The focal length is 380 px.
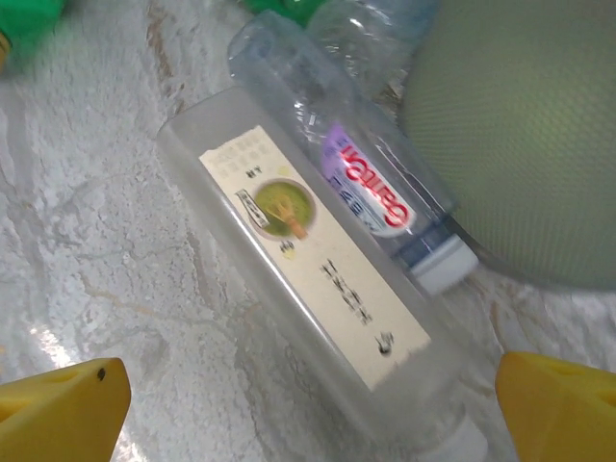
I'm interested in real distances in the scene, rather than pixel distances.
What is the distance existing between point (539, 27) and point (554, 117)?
31 millimetres

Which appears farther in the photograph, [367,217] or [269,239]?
[367,217]

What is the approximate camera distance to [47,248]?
20.4 centimetres

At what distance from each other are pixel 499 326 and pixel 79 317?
231 mm

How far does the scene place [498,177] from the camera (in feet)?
0.56

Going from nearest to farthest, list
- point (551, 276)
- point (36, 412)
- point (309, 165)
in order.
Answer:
point (36, 412) → point (309, 165) → point (551, 276)

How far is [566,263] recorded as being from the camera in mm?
185

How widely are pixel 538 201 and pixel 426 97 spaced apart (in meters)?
0.08

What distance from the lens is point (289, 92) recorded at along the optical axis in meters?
0.20

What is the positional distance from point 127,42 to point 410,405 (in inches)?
11.01

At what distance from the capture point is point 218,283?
0.21 metres

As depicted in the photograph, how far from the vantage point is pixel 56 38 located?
0.823 ft

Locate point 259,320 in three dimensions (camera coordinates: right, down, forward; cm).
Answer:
(-2.7, 4.8, 20.3)

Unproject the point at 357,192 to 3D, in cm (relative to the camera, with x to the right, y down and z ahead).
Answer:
(2.3, -1.9, 18.3)

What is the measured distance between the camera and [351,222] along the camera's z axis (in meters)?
0.17

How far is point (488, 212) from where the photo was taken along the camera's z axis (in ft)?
0.63

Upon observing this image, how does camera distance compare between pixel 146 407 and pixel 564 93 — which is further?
pixel 146 407
